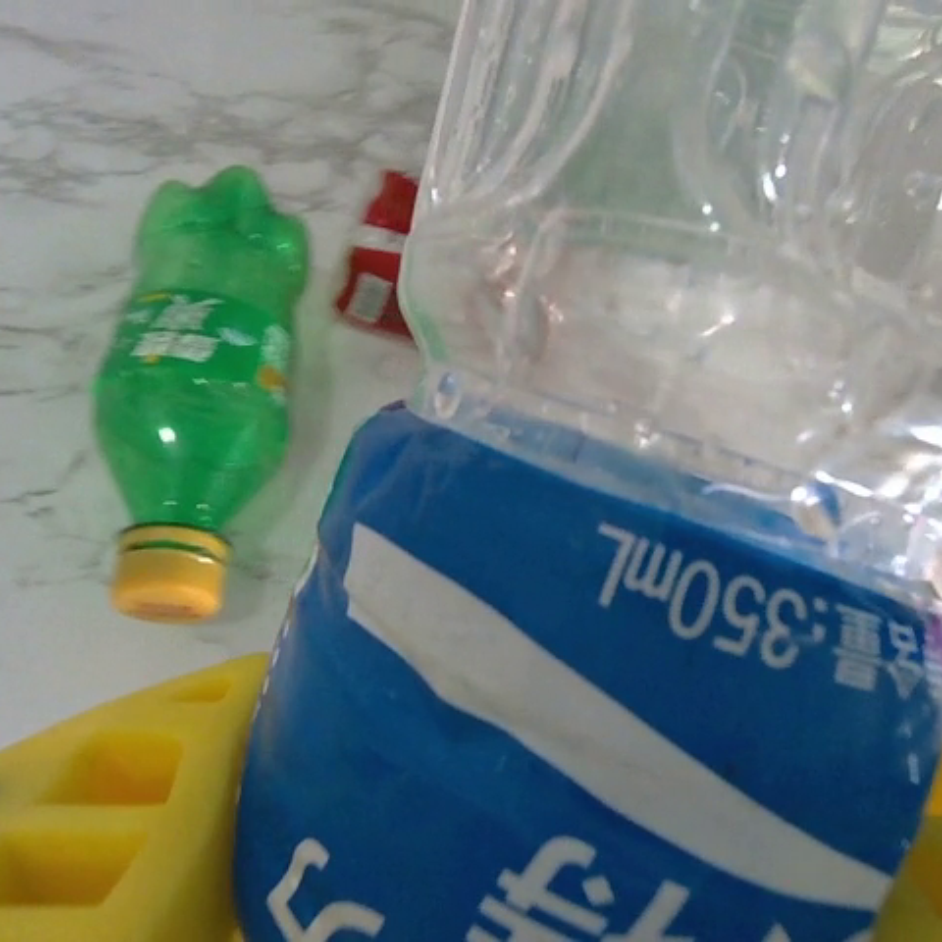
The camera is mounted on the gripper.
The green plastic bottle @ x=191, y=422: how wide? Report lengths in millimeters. 55
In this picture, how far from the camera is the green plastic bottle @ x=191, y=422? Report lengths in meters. 0.229
